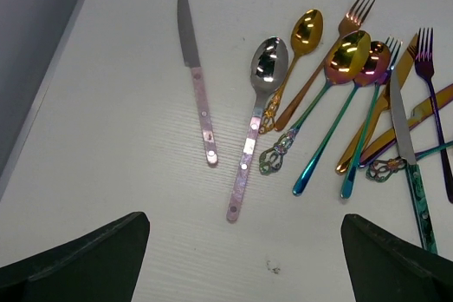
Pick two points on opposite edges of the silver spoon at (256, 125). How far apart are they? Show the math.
Actual size ≈ 19.3 cm
Edge pixels: (240, 209), (275, 37)
Apparent size = √((275 − 240)² + (209 − 37)²) = 176 px
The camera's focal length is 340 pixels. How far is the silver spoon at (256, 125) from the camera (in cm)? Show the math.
Distance from the camera = focal length × actual size ÷ apparent size = 340 × 19.3 ÷ 176 = 37.3 cm
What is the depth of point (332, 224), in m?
0.359
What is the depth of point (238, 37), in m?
0.401
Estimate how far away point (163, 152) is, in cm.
36.0
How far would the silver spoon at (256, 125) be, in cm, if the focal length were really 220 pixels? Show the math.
Distance from the camera = focal length × actual size ÷ apparent size = 220 × 19.3 ÷ 176 = 24.1 cm
